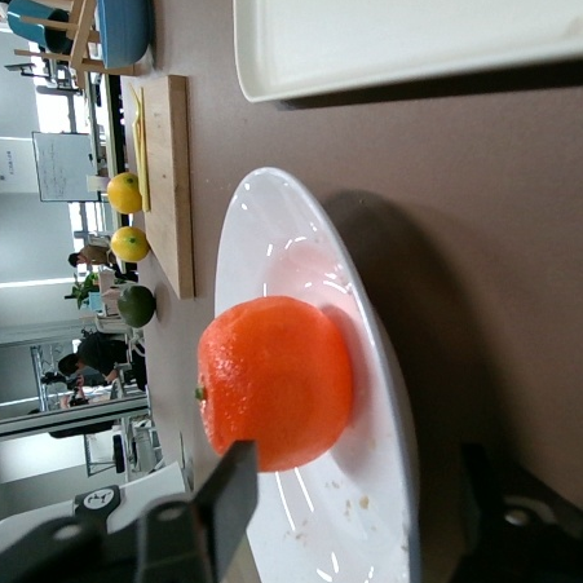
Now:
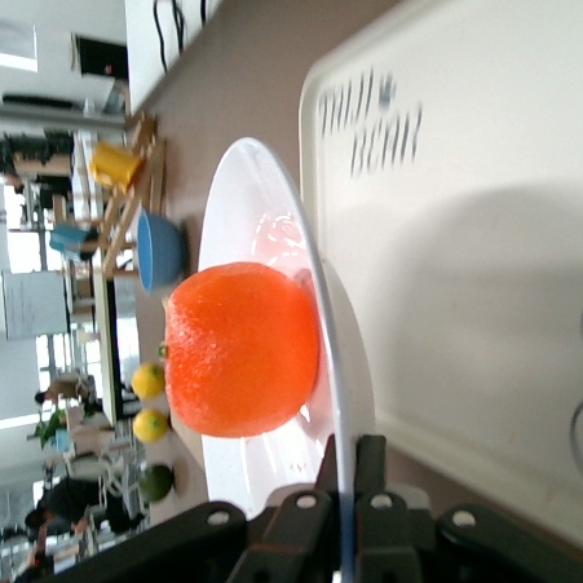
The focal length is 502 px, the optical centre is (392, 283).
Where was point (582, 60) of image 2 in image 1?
out of view
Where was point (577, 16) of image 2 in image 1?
out of view
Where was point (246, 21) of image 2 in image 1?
out of view
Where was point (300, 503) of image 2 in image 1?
on the gripper
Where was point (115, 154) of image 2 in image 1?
out of view
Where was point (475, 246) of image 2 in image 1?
out of view
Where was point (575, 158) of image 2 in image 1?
out of view
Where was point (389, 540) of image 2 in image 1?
on the gripper
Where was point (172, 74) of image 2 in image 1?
out of view
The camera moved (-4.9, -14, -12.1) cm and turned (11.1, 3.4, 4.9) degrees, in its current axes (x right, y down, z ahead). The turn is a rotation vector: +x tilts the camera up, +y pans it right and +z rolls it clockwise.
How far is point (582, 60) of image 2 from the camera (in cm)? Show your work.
Match in image 1: out of view, so can't triangulate
Depth by eye ≈ 20.8 cm
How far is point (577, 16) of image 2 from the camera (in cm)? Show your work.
Match in image 1: out of view, so can't triangulate
Depth by eye ≈ 20.9 cm
